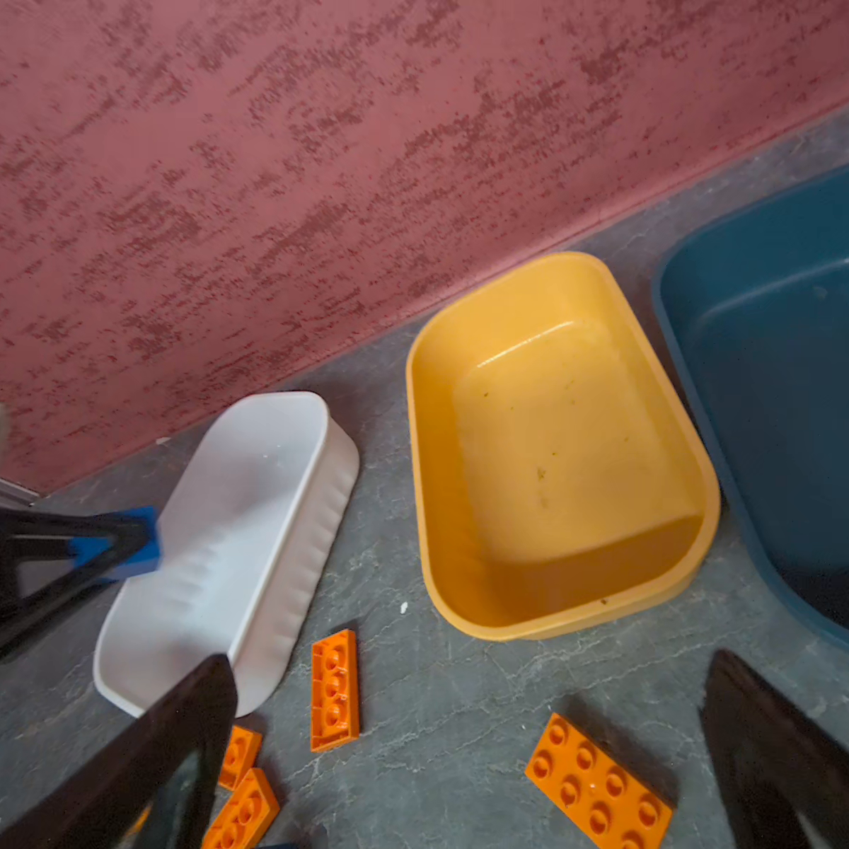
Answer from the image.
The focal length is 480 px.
Q1. Where should a robot be, right or left of the white tub @ (255, 508), to push it away from the side edge of the picture it's nearest?
A) left
B) right
A1. A

Q2. The orange brick @ (618, 811) would vanish from the frame earliest under a pan in which direction, left or right?
A) right
B) left
A2. B

